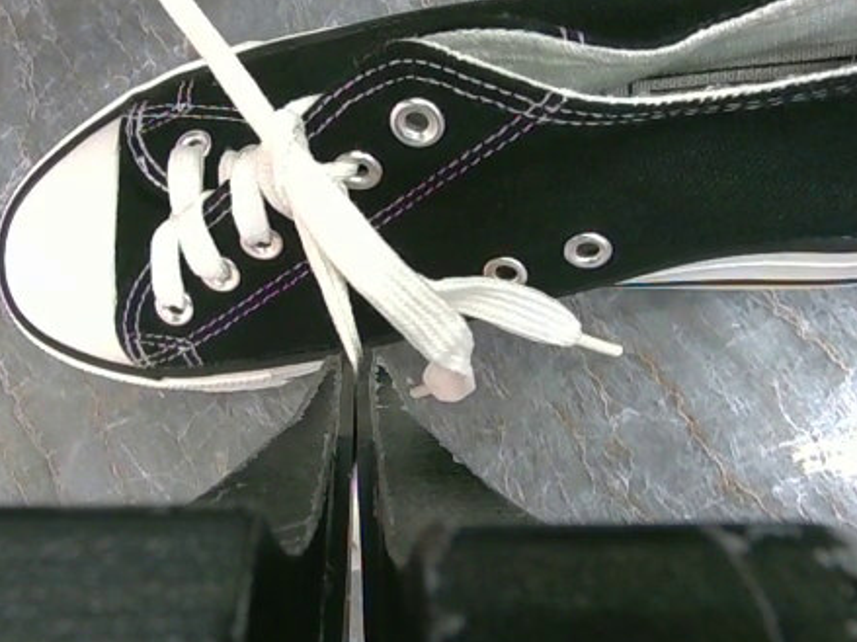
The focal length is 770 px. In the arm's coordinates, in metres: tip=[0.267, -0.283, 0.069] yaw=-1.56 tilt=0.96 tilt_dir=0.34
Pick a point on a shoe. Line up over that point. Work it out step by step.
Shoe: pixel (768, 120)
Where the gripper would land: (457, 348)
Gap right in the image ~ 0.071 m
Gap up in the image ~ 0.043 m
Image right, in the arm's axes = (cos(yaw), sin(yaw)) = (cos(-1.56), sin(-1.56)) = (0.011, -1.000)
Image up, in the arm's axes = (-sin(yaw), cos(yaw)) = (1.000, 0.011)
Move = gap right * image right + gap up * image up = 0.071 * (0.011, -1.000) + 0.043 * (1.000, 0.011) = (0.044, -0.071) m
Target = tip + move = (0.267, -0.283) + (0.044, -0.071) = (0.311, -0.354) m
Distance to move = sqrt(0.044**2 + (-0.071)**2) = 0.084 m
Already lined up (within 0.02 m)? 0.084 >= 0.02, so no
